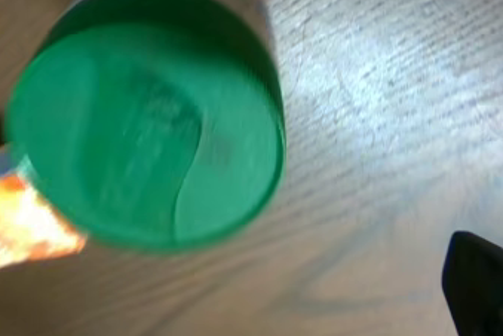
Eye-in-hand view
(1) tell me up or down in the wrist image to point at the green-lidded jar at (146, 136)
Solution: up
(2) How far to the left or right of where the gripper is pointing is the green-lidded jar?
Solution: 1.0cm left
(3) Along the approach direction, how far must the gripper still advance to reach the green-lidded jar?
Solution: about 2.7cm
